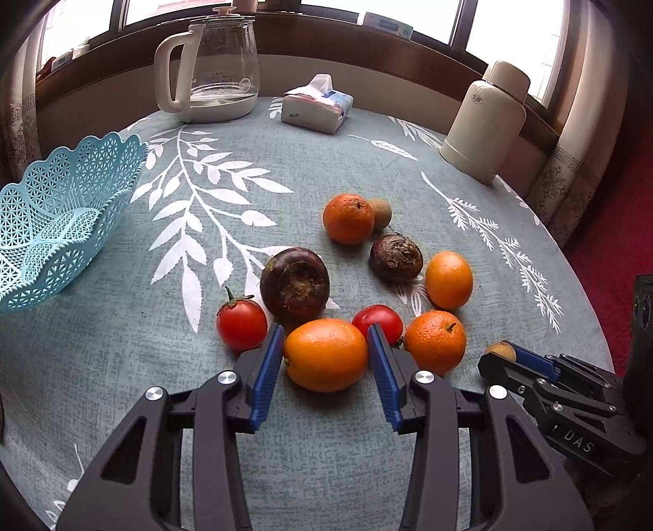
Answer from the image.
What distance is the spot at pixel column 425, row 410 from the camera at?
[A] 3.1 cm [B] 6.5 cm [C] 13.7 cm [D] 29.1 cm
B
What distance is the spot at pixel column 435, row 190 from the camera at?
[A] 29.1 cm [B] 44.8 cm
A
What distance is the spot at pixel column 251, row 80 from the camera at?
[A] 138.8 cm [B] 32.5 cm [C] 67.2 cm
B
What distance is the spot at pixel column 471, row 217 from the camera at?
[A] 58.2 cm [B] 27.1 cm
B
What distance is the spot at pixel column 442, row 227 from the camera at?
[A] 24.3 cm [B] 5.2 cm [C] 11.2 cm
A
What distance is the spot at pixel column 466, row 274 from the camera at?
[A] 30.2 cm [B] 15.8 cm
B
